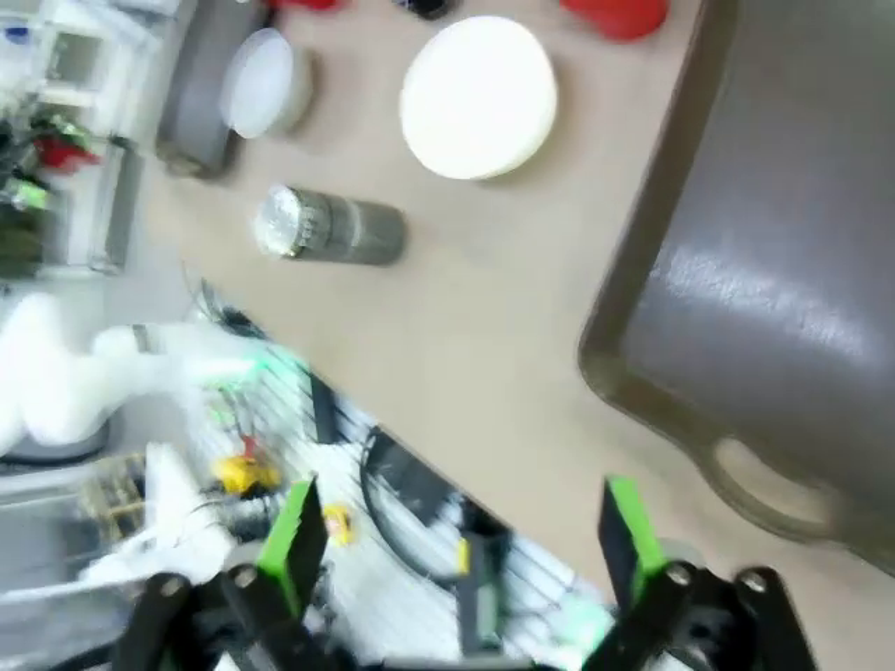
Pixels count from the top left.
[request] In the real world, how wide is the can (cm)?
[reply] 4.9 cm or so.
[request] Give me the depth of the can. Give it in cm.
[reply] Around 34.3 cm.
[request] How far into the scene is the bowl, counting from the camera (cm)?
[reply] Depth: 31.9 cm.
